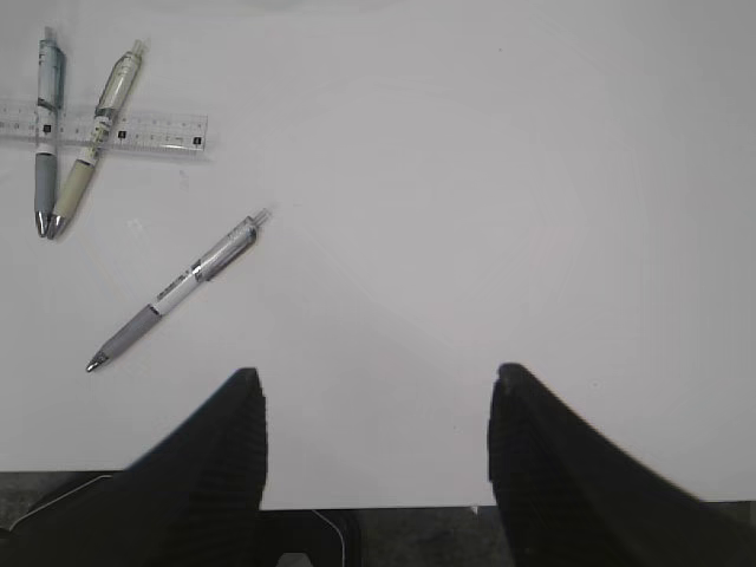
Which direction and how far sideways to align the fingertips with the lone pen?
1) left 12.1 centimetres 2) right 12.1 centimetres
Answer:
1
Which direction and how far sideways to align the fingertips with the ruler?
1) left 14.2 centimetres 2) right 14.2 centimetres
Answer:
1
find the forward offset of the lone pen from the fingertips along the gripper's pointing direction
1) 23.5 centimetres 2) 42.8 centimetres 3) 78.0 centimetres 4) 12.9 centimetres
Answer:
1
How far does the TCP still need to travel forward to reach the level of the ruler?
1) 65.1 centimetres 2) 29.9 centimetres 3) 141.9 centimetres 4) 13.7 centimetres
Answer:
2
